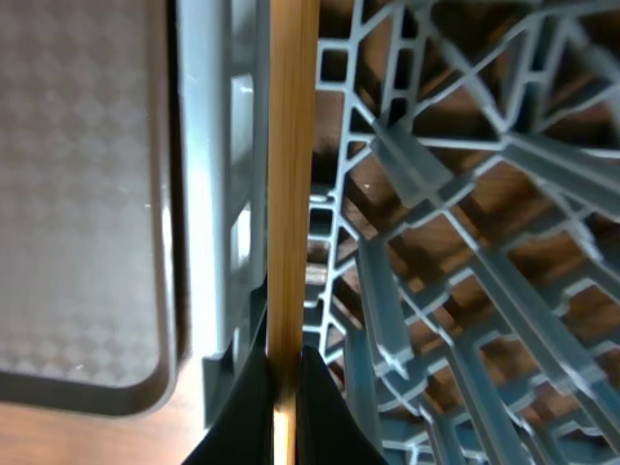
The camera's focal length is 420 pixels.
camera range to pixel (455,323) (millimetres) ... 231
z offset pixel (478,308) from pixel (468,176) (millimetres) ... 40
pixel (129,363)/pixel (417,41) closer to camera ... pixel (417,41)
further back: pixel (446,190) or pixel (552,320) ... pixel (446,190)
distance pixel (417,41) to pixel (446,190) (millimetres) ... 63
pixel (468,176) → pixel (478,308) length (millimetres) ... 78
